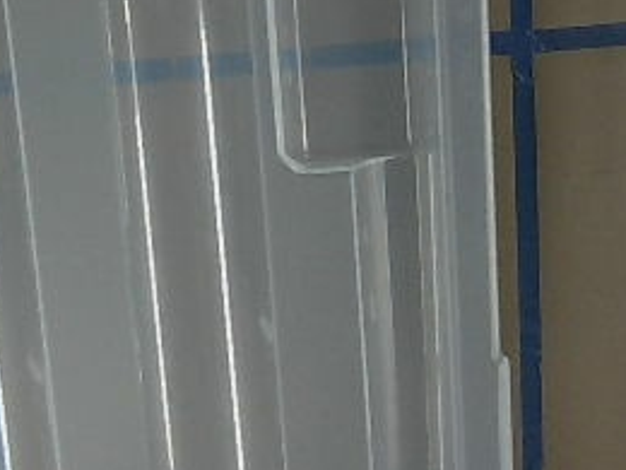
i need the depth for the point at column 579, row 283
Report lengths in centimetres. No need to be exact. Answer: Roughly 51 centimetres from the viewpoint.
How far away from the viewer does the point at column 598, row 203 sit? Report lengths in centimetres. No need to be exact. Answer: It's roughly 50 centimetres from the lens.
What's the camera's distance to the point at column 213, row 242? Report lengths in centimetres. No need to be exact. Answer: I'd estimate 45 centimetres.
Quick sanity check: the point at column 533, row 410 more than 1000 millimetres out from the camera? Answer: no
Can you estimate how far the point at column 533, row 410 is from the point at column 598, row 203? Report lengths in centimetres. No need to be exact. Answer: Around 10 centimetres.
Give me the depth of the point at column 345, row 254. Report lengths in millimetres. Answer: I'd estimate 432 millimetres.
